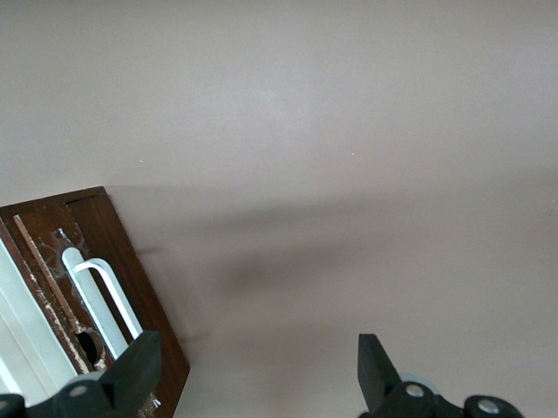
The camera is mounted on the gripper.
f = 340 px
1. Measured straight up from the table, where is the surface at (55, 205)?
13.3 cm.
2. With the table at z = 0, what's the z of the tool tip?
39.9 cm.
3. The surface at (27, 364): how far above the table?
26.2 cm.
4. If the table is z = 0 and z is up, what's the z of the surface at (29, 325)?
24.0 cm.
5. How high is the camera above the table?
54.7 cm.
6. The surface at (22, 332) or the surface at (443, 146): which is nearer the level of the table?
The surface at (443, 146).
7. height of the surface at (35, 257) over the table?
20.1 cm.
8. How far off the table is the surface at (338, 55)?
0.0 cm.
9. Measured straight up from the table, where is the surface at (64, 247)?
15.8 cm.
